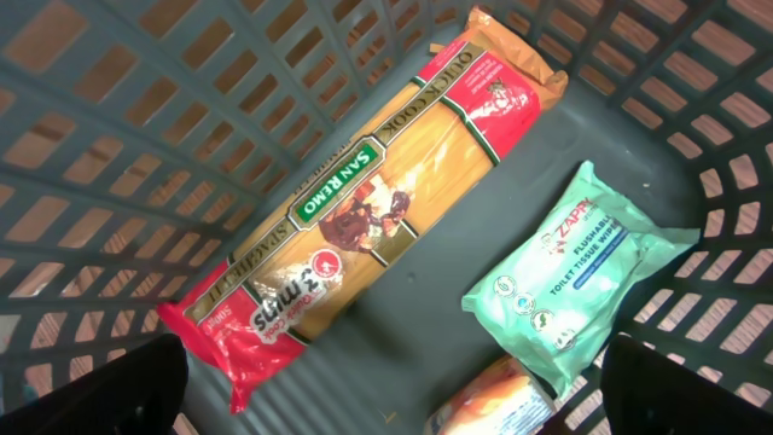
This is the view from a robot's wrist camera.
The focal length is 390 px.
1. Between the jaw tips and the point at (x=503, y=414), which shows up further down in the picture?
the point at (x=503, y=414)
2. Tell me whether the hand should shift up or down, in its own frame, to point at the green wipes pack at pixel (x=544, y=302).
down
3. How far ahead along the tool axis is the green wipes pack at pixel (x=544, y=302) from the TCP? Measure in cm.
12.5 cm
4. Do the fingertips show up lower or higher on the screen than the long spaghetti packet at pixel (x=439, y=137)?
lower
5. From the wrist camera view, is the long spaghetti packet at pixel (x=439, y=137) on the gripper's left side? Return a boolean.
false
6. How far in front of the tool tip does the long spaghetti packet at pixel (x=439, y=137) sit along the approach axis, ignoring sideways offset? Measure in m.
0.189 m
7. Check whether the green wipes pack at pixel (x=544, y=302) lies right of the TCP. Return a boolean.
true
